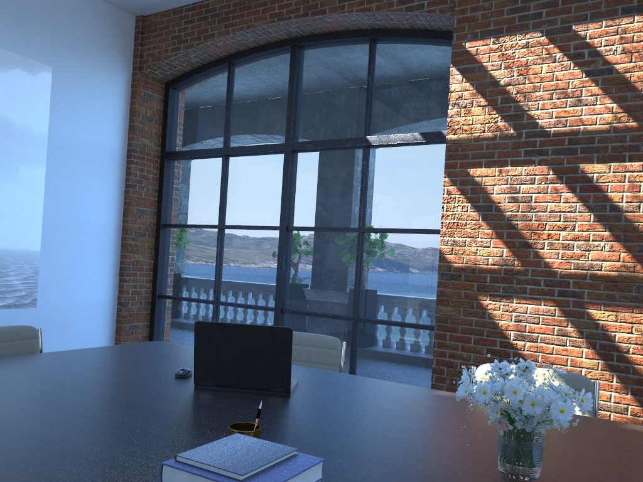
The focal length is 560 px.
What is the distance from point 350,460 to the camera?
152cm

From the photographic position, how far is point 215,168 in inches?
243

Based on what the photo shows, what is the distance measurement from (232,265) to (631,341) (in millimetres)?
3848

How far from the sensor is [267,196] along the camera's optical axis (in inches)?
228

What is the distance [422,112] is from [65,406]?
398 cm

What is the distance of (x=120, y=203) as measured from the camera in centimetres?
620

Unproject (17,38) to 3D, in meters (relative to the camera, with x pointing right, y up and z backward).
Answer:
(-2.80, 2.08, -5.14)

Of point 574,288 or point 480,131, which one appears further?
point 480,131

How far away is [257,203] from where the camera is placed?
19.2ft

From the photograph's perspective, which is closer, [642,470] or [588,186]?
[642,470]

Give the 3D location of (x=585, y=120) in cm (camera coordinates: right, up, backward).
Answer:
(181, 97, -381)

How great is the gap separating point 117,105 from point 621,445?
19.2 feet

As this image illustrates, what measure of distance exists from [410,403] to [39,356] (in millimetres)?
1804

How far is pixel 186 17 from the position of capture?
5.87 meters

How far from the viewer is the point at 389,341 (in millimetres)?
5022

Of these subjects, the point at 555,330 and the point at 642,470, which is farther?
the point at 555,330

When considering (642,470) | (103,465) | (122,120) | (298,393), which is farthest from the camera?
(122,120)

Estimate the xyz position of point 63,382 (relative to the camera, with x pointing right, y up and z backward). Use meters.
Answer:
(-1.02, -0.47, -2.20)

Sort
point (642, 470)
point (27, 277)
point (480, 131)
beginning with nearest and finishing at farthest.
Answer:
point (642, 470), point (480, 131), point (27, 277)

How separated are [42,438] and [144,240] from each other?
5.06 m

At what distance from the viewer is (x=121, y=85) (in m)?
6.13

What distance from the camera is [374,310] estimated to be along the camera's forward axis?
5.11 m

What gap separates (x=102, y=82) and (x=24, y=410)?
497 cm
